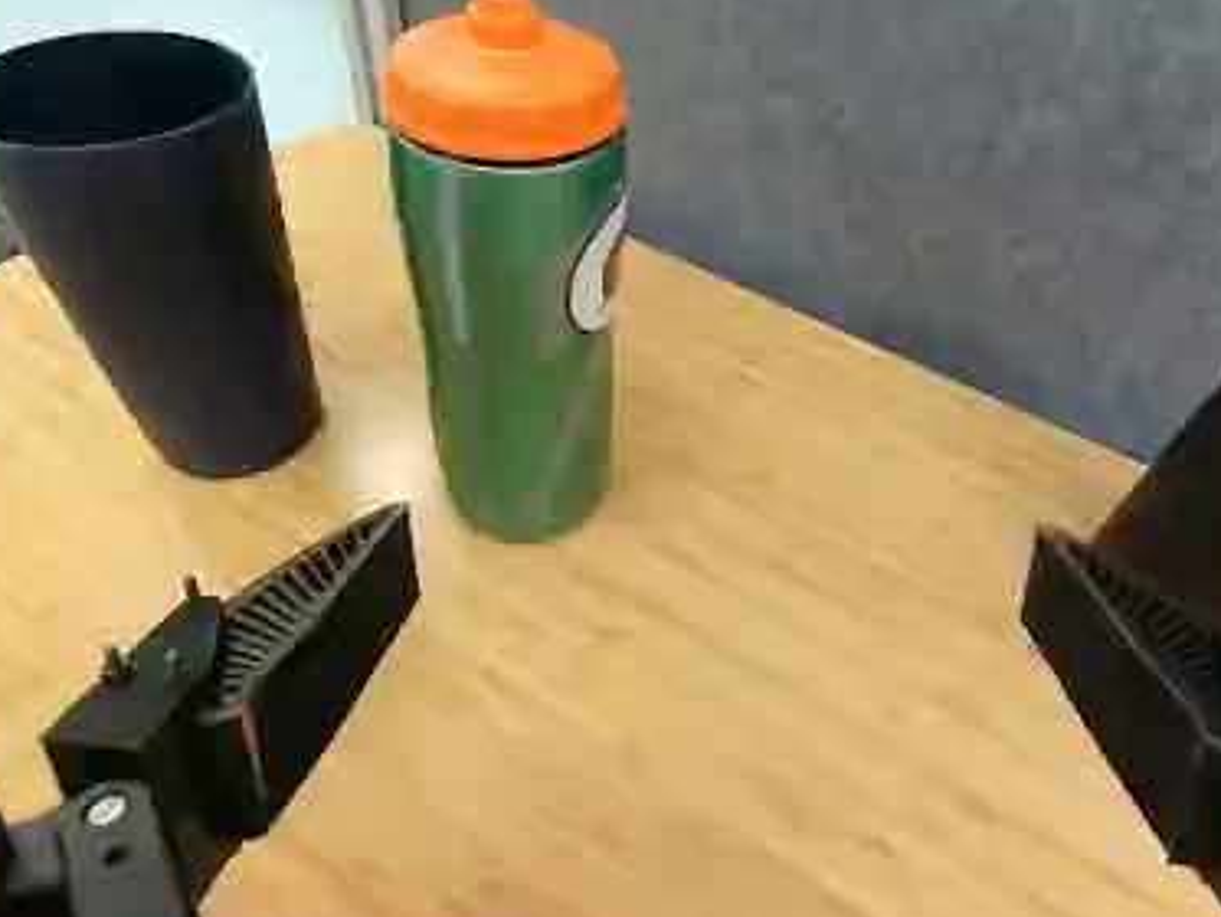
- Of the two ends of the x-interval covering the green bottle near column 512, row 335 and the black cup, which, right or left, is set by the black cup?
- Left
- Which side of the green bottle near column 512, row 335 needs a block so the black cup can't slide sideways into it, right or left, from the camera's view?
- Left
